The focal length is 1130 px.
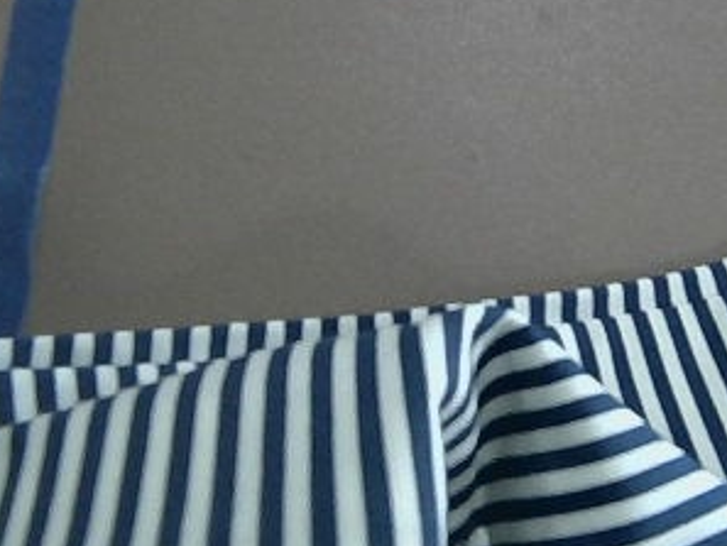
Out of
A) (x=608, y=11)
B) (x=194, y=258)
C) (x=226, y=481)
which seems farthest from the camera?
(x=608, y=11)

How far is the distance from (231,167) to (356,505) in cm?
7.1

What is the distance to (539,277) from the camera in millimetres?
204

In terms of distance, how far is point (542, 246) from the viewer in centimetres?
20.5

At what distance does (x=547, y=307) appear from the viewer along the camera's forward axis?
0.199 metres

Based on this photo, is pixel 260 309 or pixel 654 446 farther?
pixel 260 309

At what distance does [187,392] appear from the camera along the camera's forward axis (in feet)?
0.537

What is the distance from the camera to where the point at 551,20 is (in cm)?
21.3

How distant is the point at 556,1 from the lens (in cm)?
21.4

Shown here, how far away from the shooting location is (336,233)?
19.8cm

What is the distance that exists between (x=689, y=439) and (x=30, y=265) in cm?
11.5

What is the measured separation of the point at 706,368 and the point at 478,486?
0.057 m

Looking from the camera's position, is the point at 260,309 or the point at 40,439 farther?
the point at 260,309

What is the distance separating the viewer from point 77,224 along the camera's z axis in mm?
191

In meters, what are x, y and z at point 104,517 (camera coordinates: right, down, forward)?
(-0.034, 0.032, 0.156)

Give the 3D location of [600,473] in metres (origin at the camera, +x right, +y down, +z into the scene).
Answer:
(0.034, 0.029, 0.162)

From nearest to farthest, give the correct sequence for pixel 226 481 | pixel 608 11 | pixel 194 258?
pixel 226 481, pixel 194 258, pixel 608 11

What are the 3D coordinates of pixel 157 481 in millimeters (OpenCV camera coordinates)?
(-27, 28, 157)

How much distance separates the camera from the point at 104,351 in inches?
7.28

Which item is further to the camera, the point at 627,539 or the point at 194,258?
the point at 194,258

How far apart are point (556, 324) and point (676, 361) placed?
0.077 ft
